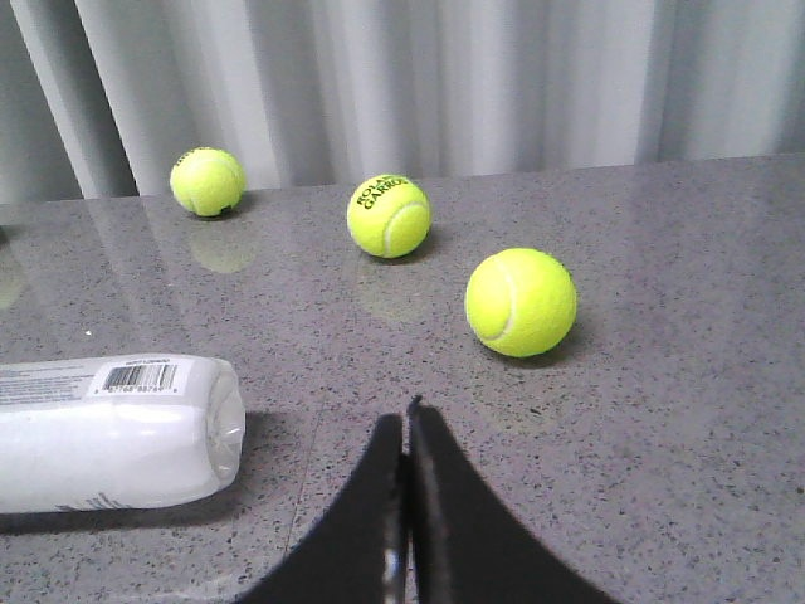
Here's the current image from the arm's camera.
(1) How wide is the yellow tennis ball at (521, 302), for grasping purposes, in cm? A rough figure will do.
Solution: Roughly 6cm.
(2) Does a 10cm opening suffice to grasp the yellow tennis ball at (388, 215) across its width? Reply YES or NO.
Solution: YES.
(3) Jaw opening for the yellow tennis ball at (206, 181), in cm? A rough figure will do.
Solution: Roughly 7cm.
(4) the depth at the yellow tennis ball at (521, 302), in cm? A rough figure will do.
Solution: Roughly 35cm.
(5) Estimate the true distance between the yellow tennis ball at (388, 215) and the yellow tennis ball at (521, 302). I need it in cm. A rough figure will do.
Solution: Roughly 16cm.
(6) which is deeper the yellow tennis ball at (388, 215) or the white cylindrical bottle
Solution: The yellow tennis ball.
